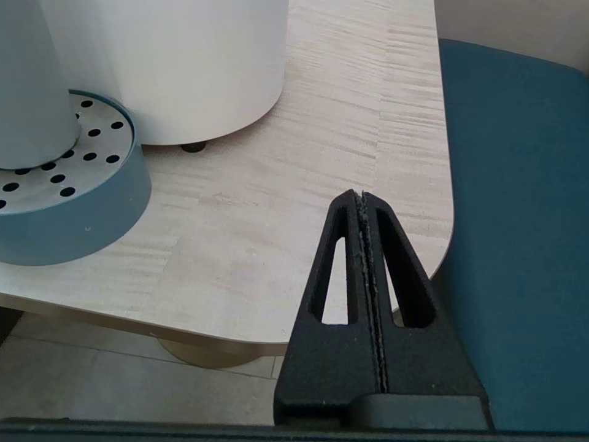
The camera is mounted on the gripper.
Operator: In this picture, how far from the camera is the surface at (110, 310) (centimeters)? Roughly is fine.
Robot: That's 23 cm.
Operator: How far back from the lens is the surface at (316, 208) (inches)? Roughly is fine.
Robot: It's about 11 in away.
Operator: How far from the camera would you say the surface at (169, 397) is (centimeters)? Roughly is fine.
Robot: I'd say 89 cm.
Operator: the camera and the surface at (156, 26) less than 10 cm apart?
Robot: no
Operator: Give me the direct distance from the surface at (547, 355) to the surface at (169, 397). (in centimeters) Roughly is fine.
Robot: Best guess: 76 cm.
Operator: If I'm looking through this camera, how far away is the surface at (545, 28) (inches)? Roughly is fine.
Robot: The surface at (545, 28) sits about 39 in away.
